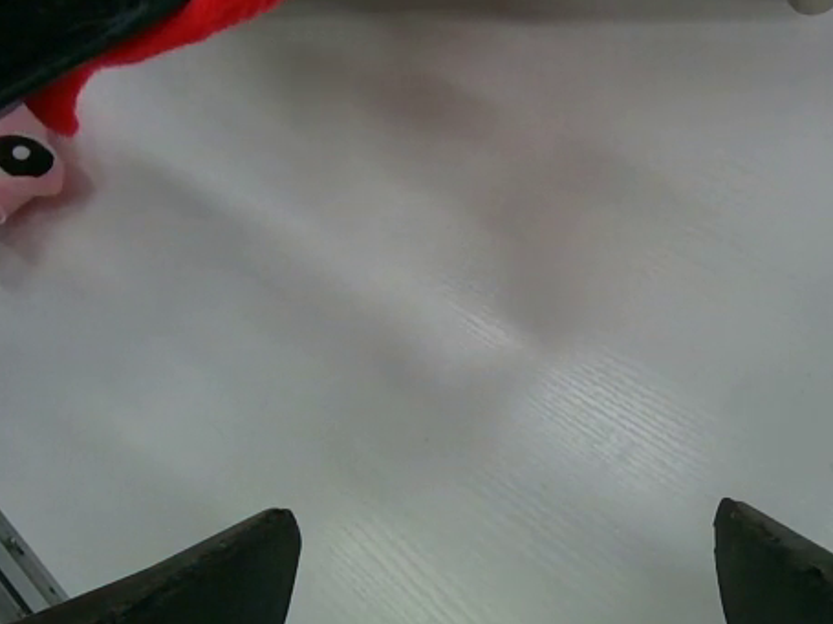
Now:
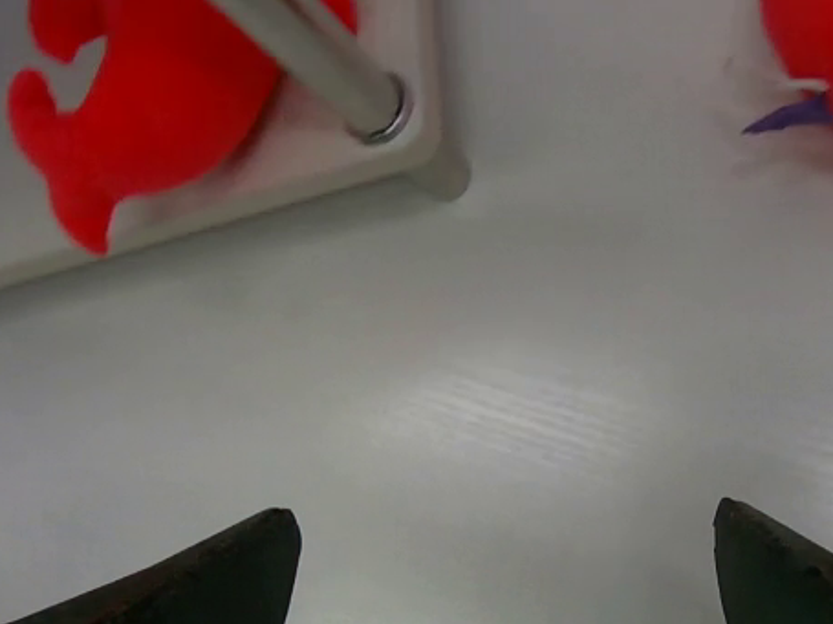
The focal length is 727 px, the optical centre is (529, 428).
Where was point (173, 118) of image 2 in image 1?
out of view
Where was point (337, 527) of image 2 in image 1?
[591, 291]
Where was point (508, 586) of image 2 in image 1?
[765, 387]
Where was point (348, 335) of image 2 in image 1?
[660, 114]
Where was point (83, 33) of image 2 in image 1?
out of view
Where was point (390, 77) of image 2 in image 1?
out of view
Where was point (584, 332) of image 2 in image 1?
out of view
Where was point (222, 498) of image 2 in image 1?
[472, 237]
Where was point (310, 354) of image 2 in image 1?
[612, 122]
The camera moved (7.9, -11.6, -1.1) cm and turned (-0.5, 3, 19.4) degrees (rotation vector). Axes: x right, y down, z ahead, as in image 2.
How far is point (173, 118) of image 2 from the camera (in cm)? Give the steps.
Match in image 1: out of view, so can't triangulate
Depth by eye ≈ 26.1 cm
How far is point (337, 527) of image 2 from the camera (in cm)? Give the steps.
Match in image 1: (591, 291)
Lens distortion: small
Corrected for the turn = (591, 291) rotated by (0.5, -3, -19.4) degrees = (504, 278)
Shift in y = 278 - 527 = -249 px
Pixels from centre = 278 - 428 = -150 px
Depth = (focal length × move down - pixels from centre × move ahead) / shift = (727 × (-11.6) - (-150) × (-1.1)) / (-249) = (-8433.2 - 165) / (-249) = -8598.2 / (-249) = 34.5 cm
